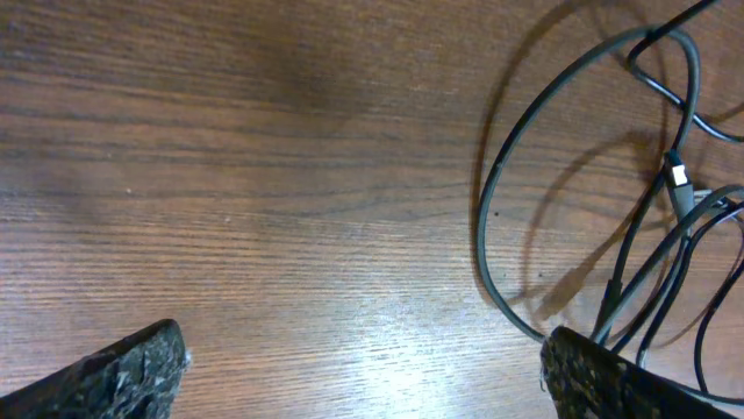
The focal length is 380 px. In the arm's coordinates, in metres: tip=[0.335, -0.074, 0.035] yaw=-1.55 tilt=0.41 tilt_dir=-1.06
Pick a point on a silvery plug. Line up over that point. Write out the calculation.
Silvery plug: at (677, 178)
Spot straight below the gripper: (322, 269)
Error right in the picture ≈ 0.186 m
Error up in the picture ≈ 0.025 m
Picture right, in the arm's axes = (cos(yaw), sin(yaw)) = (cos(-1.55), sin(-1.55)) = (0.021, -1.000)
Picture up, in the arm's axes = (-sin(yaw), cos(yaw)) = (1.000, 0.021)
Move = error right · picture right + error up · picture up = 0.186 · (0.021, -1.000) + 0.025 · (1.000, 0.021) = (0.029, -0.185) m
Goal = tip + move = (0.335, -0.074) + (0.029, -0.185) = (0.364, -0.259) m
Distance to move = √(0.029² + (-0.185)²) = 0.187 m
Lined up to begin with (within 0.02 m)? 0.187 ≥ 0.02, so no
